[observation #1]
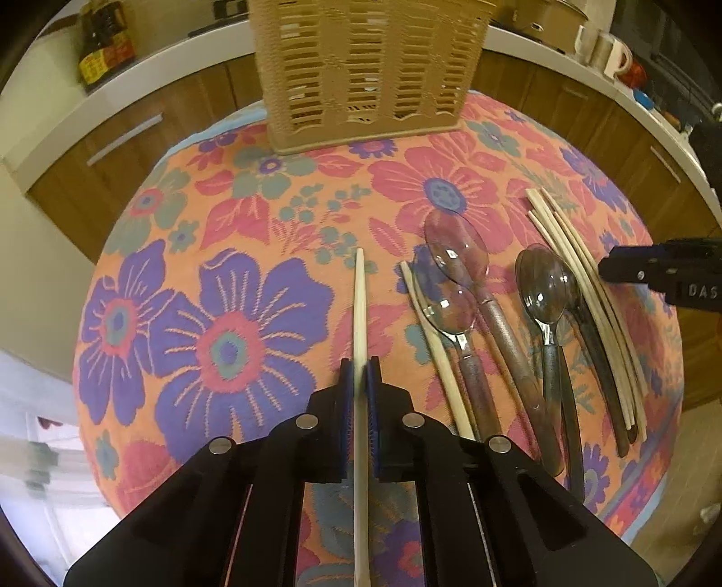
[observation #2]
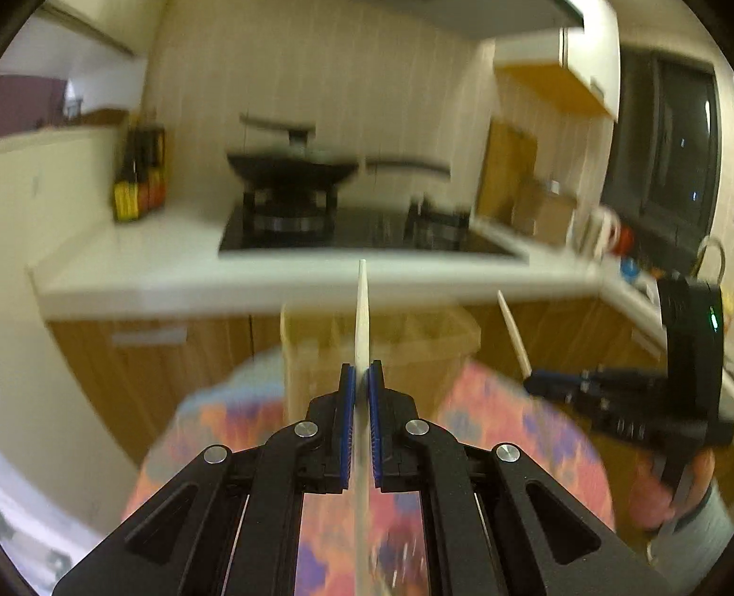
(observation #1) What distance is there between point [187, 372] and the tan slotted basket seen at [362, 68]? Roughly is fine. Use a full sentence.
Between point [187, 372] and the tan slotted basket seen at [362, 68], the distance is 0.23 metres.
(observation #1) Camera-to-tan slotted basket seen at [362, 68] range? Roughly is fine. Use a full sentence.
The depth at the tan slotted basket seen at [362, 68] is 0.15 metres.
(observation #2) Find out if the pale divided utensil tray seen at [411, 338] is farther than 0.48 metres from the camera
no
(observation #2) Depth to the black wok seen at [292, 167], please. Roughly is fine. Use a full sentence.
The image puts the black wok seen at [292, 167] at a depth of 0.49 metres.
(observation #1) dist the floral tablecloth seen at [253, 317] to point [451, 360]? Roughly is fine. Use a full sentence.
A string stretched from the floral tablecloth seen at [253, 317] to point [451, 360] would measure 0.11 metres.
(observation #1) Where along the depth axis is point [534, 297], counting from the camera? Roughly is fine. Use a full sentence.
The distance between the lens and point [534, 297] is 0.14 metres.
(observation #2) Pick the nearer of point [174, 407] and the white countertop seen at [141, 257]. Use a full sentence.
The nearer to the camera, of point [174, 407] and the white countertop seen at [141, 257], is the white countertop seen at [141, 257].
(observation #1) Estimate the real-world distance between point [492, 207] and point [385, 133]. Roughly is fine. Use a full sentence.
Point [492, 207] and point [385, 133] sit about 0.11 metres from each other.
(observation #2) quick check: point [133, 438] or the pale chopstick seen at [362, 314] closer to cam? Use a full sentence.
Measured from the camera, the closer of point [133, 438] and the pale chopstick seen at [362, 314] is the pale chopstick seen at [362, 314].
